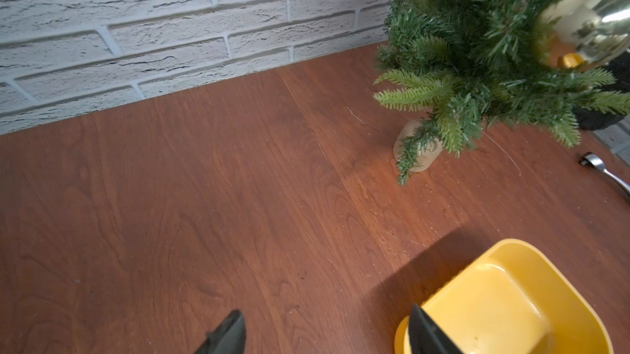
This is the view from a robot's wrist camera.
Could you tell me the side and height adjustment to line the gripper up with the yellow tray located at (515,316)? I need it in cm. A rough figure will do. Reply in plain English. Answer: To center the yellow tray located at (515,316) on the tool axis, the gripper moves 27cm right and 23cm down.
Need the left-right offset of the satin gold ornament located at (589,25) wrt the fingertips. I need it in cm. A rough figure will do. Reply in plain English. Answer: Laterally, the satin gold ornament located at (589,25) lies away from the gripper tips by 17cm right.
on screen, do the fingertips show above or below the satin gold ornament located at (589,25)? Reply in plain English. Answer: In the 2D image, the fingertips are below the satin gold ornament located at (589,25).
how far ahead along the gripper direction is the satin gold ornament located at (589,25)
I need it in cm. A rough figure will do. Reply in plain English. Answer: The forward distance from the fingertips along the tool axis to the satin gold ornament located at (589,25) is 11cm.
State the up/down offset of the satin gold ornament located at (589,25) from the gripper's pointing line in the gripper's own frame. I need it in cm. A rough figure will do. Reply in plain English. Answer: In the end effector frame, the vertical misalignment between the approach axis and the satin gold ornament located at (589,25) is 10cm up.
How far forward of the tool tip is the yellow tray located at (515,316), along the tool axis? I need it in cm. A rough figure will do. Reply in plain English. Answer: Moving straight along its axis, the tool tip reaches the level of the yellow tray located at (515,316) after 16cm.
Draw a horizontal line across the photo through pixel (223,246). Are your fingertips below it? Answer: Yes.
